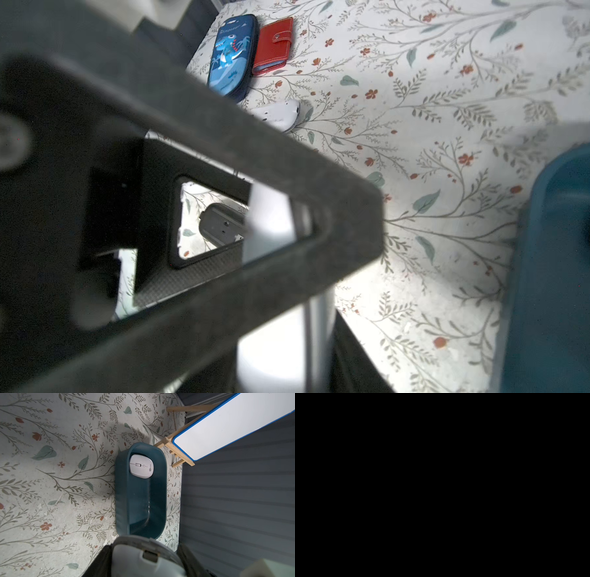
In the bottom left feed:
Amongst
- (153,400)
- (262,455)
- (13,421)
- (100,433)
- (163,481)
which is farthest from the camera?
(262,455)

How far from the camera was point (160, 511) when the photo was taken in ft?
1.223

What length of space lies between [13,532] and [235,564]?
731 millimetres

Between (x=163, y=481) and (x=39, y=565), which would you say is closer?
(x=39, y=565)

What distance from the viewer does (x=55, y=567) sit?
20.0 centimetres

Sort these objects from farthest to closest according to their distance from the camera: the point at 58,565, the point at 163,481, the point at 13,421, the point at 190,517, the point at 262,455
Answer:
1. the point at 190,517
2. the point at 262,455
3. the point at 163,481
4. the point at 58,565
5. the point at 13,421

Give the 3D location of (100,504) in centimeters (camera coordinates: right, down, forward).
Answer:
(-10.9, 4.2, 26.2)

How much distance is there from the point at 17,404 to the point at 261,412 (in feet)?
1.695

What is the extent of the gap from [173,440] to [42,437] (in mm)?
297

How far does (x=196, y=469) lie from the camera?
64.4 centimetres

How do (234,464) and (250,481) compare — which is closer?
(250,481)

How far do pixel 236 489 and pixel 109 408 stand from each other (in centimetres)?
58.7

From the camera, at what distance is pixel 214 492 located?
0.585 m

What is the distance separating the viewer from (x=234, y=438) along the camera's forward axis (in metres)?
0.400

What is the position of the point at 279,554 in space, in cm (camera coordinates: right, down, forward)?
(49.1, 24.2, 44.6)

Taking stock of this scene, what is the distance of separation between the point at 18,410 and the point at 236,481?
2.296 ft

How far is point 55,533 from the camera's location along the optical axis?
7.80 inches

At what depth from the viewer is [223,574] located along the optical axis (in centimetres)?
54.4

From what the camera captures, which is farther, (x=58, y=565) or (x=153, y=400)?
(x=153, y=400)

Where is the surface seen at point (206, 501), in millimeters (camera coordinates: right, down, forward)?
(303, 78, 603)

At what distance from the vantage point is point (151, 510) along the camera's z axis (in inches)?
15.20

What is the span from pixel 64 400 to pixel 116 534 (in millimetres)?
288

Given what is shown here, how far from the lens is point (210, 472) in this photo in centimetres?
59.9
